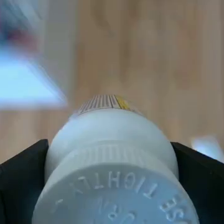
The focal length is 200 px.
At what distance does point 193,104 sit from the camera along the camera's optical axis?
0.372 metres

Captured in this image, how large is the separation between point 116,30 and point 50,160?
0.383 metres

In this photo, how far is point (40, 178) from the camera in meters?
0.087

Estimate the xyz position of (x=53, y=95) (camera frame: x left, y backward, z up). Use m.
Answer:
(0.112, -0.376, 0.032)

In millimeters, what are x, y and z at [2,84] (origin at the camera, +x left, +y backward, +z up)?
(180, -315, 46)

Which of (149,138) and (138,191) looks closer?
(138,191)

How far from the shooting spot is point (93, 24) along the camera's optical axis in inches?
16.76

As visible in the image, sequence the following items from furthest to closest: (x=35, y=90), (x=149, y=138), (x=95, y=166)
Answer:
(x=35, y=90) > (x=149, y=138) > (x=95, y=166)

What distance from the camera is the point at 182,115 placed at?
36.9 cm

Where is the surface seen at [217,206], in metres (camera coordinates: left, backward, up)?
(-0.036, -0.073, -0.033)

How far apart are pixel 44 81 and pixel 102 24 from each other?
0.649 ft

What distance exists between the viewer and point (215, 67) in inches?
15.14

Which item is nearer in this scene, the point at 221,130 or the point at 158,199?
the point at 158,199

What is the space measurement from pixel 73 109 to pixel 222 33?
1.027ft

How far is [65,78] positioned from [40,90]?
55mm

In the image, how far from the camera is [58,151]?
86mm

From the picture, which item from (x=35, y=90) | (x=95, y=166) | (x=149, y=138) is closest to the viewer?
(x=95, y=166)

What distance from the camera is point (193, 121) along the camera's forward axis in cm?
36.6

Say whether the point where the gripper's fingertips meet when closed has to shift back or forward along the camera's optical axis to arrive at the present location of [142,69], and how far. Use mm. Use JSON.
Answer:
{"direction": "forward", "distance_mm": 285}

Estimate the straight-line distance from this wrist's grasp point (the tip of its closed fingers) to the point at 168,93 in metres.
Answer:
0.294

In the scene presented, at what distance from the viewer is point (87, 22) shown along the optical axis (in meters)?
0.428

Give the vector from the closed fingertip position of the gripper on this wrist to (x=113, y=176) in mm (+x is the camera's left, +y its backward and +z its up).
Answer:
(-3, 49, 1)

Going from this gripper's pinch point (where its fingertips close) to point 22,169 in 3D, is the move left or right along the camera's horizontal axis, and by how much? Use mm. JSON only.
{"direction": "left", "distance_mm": 30}

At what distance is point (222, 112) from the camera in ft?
1.198

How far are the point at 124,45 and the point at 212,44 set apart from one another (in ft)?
0.532

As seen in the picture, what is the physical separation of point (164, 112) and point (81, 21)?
0.851 ft

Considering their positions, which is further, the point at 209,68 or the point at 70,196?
the point at 209,68
